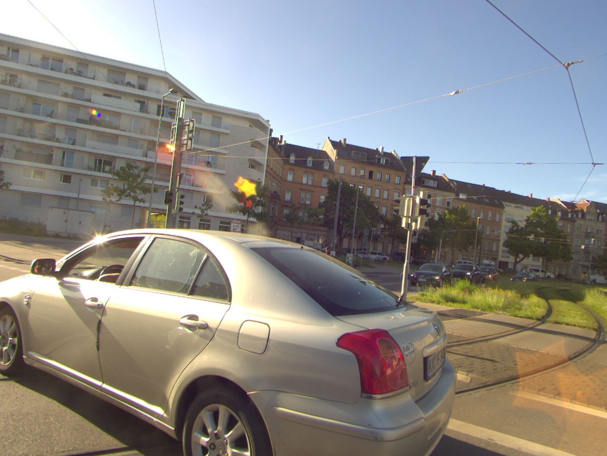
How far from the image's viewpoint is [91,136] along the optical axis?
48142 mm

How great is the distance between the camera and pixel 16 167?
45.0 metres

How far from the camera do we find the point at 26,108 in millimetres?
46386

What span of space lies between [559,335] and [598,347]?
97 cm

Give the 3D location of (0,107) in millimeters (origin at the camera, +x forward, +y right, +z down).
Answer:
(45281, -36609, -13910)

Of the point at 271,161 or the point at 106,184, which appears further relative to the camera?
the point at 271,161

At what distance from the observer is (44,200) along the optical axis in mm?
46762

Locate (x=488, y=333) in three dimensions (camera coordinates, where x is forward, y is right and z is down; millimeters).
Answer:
(8149, 4030, 2212)

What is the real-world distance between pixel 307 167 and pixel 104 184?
119 feet

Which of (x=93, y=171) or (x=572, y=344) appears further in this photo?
(x=93, y=171)

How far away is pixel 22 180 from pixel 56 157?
4.69m

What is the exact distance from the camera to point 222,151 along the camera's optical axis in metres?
52.8

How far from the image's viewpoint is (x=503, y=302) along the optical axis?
14028mm

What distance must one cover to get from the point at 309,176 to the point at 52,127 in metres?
41.6

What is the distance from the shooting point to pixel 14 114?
4551 centimetres

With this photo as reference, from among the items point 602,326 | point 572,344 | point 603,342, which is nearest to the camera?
point 572,344

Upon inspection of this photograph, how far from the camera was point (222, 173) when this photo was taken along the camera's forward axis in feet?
171

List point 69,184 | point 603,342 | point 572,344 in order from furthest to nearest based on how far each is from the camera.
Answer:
point 69,184 → point 603,342 → point 572,344

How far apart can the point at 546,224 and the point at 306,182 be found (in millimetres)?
43552

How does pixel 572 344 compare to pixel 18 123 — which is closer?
pixel 572 344

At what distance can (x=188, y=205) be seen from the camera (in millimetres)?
51369

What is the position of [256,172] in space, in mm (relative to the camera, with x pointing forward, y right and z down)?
(57861, -7312, -8234)

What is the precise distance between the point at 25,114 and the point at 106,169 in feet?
35.3
